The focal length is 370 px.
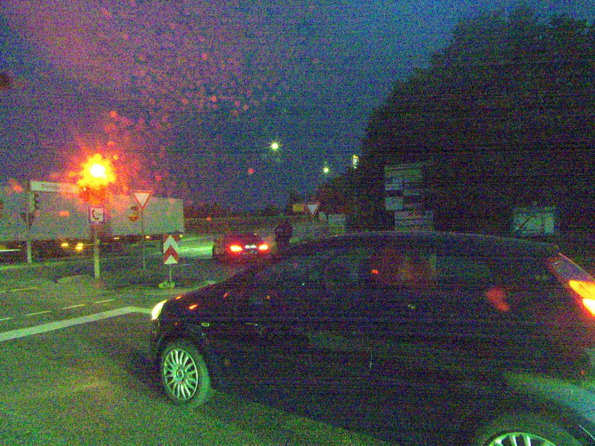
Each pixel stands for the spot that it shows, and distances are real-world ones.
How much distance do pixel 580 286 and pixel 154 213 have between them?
2966cm

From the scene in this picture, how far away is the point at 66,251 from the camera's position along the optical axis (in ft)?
73.1

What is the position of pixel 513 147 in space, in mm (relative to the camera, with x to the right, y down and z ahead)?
(11132, -3752, 19596)

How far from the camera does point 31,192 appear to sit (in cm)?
2046

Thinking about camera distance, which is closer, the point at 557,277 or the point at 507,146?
the point at 557,277

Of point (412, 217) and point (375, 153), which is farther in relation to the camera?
point (375, 153)

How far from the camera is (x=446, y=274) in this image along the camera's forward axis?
7.90 feet

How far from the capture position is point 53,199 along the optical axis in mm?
21586

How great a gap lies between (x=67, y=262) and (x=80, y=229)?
659 centimetres

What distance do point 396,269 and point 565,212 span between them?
944 inches

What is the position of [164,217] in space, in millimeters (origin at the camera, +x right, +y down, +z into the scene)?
(-10848, -467, 29686)

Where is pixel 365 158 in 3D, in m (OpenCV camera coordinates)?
(4.80, -4.32, 26.28)

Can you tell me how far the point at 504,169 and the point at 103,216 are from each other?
65.3 feet

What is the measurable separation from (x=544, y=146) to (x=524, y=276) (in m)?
25.1

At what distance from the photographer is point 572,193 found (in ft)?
66.7

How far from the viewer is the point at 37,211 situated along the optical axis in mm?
20704

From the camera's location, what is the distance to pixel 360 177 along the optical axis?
1031 inches

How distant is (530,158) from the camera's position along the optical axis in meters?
20.6

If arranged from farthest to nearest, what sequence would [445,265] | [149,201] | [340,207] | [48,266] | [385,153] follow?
[340,207] → [385,153] → [48,266] → [149,201] → [445,265]

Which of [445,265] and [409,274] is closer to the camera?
[445,265]

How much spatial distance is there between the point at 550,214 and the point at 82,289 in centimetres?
2104

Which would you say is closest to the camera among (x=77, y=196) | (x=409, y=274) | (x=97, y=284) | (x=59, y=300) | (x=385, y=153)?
(x=409, y=274)

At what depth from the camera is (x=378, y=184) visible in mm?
26390
